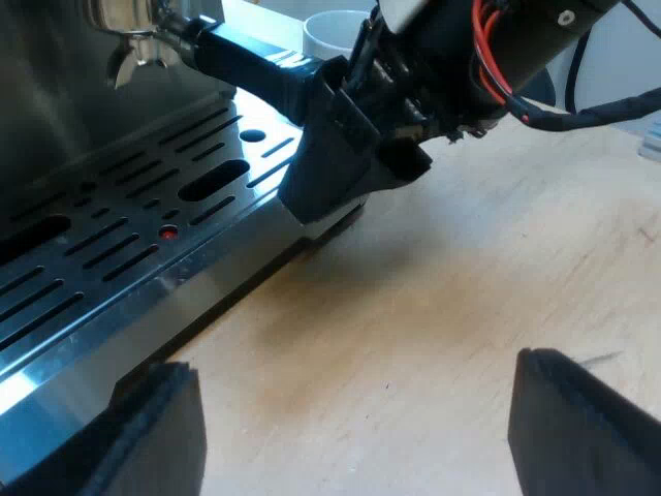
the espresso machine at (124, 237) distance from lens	35.1cm.
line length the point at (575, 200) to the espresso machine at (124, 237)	34.9cm.
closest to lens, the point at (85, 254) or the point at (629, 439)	The point at (629, 439).
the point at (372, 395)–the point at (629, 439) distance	27.3cm.
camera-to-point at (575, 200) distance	50.7cm.
